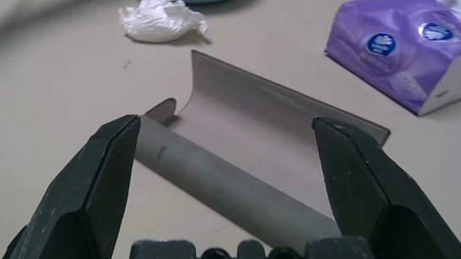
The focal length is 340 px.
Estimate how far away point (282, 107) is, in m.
0.252
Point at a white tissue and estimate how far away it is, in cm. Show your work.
Position in the image: (160, 19)
Edge pixels: (121, 21), (193, 11)
Size in pixels = sqrt((193 - 121)^2 + (21 - 11)^2) = 73 px
Actual size ≈ 8.3 cm
Depth = focal length * actual size / size in pixels = 340 * 8.3 / 73 = 38.7 cm
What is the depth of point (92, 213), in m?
0.081
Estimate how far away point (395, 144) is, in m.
0.269
